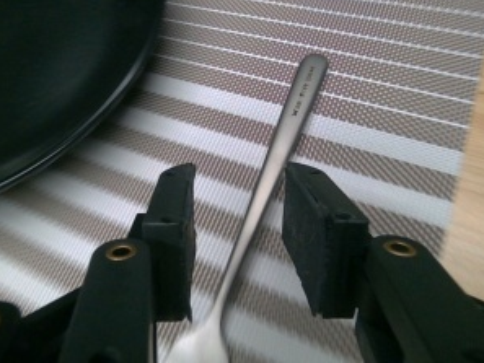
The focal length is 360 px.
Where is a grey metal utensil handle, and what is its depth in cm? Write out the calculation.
Location: (308, 77)
Opposite edges: (217, 317), (317, 55)
Apparent size = sqrt((317 - 217)**2 + (317 - 55)**2) = 280 px
Physical size ~ 12.7 cm
Distance from the camera = focal length * physical size / apparent size = 360 * 12.7 / 280 = 16.3 cm
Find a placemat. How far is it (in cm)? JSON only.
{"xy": [398, 25], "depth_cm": 17.5}
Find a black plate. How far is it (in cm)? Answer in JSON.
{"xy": [8, 51], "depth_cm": 20.8}
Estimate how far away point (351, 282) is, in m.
0.075
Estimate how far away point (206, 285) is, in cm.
13.9
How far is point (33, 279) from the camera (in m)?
0.153
